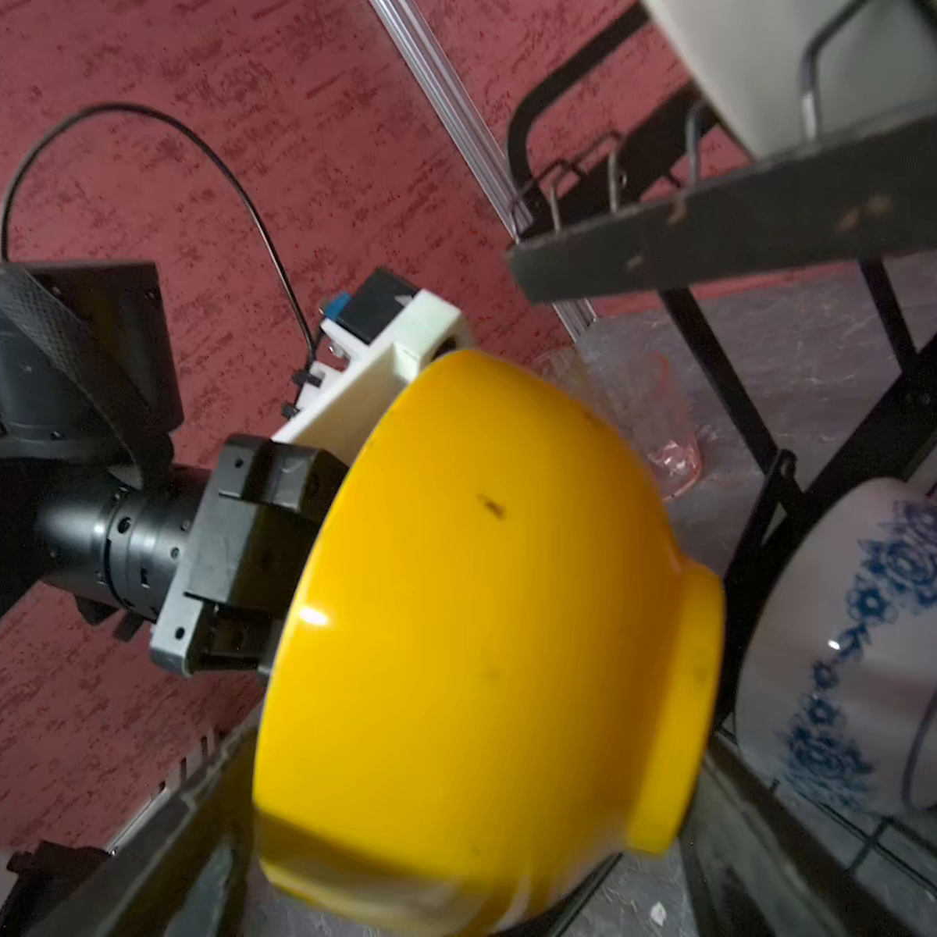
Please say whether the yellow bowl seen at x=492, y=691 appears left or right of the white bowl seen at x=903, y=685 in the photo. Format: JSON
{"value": "left"}
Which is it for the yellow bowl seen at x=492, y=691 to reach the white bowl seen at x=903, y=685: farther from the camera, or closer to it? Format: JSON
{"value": "farther"}
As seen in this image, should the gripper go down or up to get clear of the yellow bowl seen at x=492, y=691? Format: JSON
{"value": "down"}
